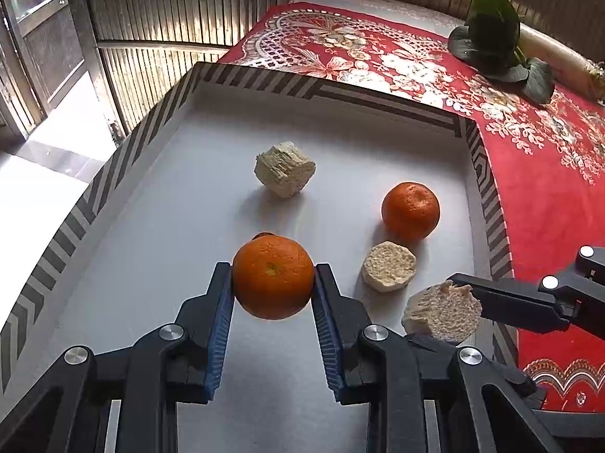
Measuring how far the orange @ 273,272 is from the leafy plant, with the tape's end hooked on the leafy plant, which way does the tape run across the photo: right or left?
Left
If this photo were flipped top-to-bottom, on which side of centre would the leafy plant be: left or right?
Right
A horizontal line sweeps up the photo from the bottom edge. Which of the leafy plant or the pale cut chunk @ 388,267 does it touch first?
The pale cut chunk
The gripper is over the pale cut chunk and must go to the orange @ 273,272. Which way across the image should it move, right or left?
Left
